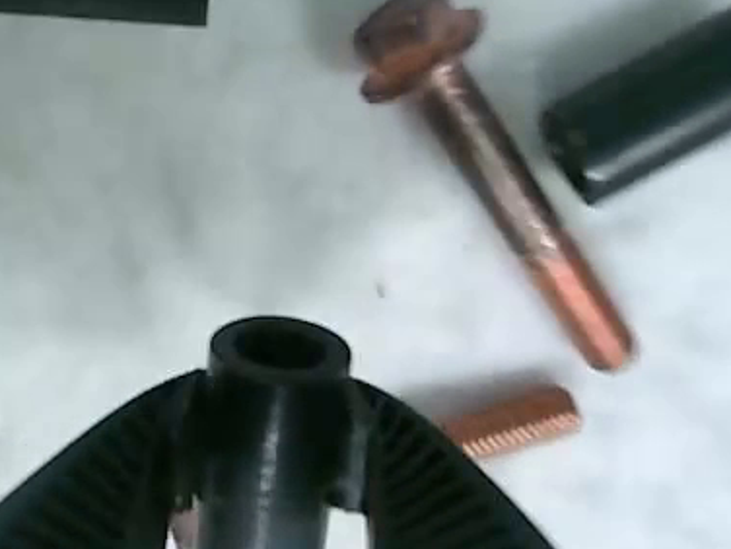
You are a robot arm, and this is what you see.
If you measured from the camera, would the spot at column 516, row 534 or the spot at column 313, row 283 be closer? Format: JSON -> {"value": "spot at column 516, row 534"}
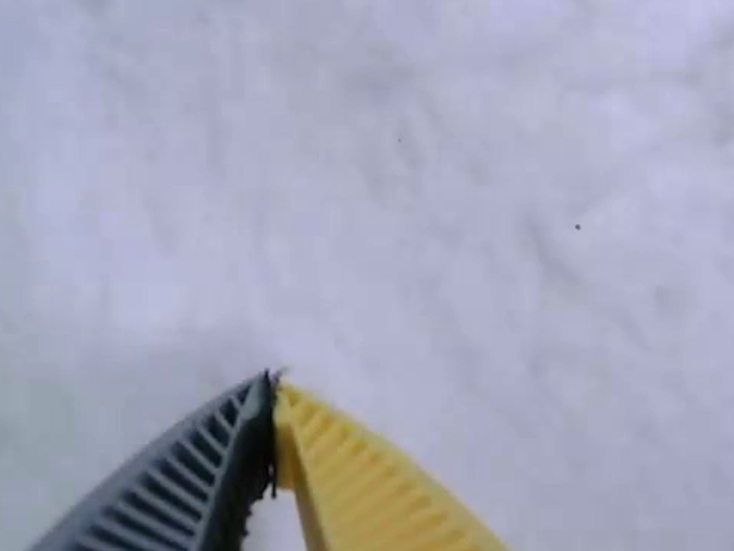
If you measured from the camera, would the spot at column 405, row 205 or the spot at column 142, row 504 be closer? Format: JSON -> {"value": "spot at column 142, row 504"}
